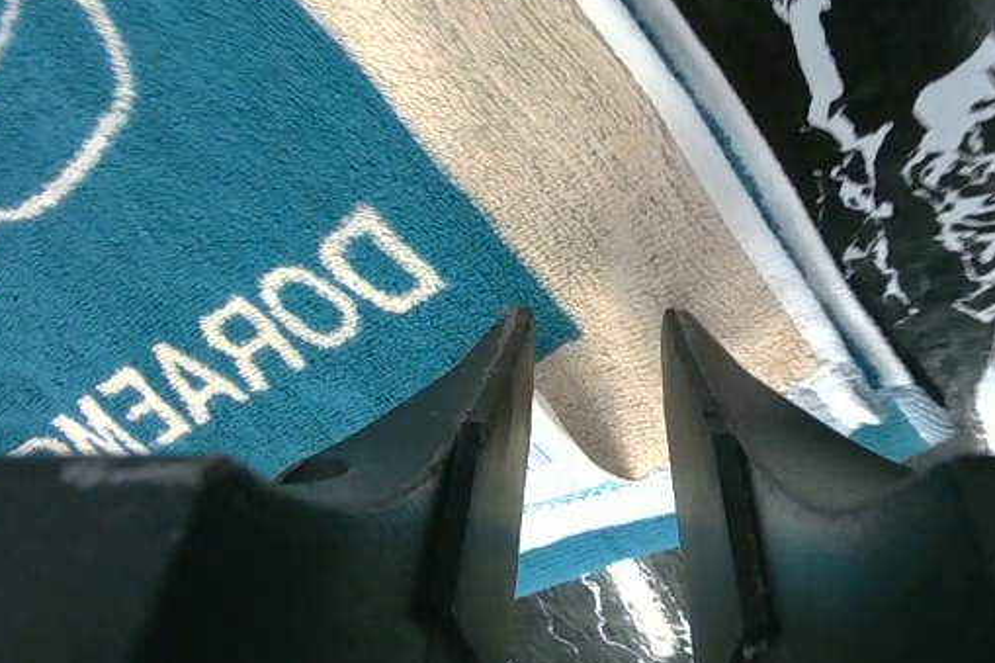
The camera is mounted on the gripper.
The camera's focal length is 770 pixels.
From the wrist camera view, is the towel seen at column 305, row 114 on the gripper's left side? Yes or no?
yes

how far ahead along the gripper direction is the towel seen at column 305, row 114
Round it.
0.04 m

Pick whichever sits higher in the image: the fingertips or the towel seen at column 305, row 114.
the towel seen at column 305, row 114

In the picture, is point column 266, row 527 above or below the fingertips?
below

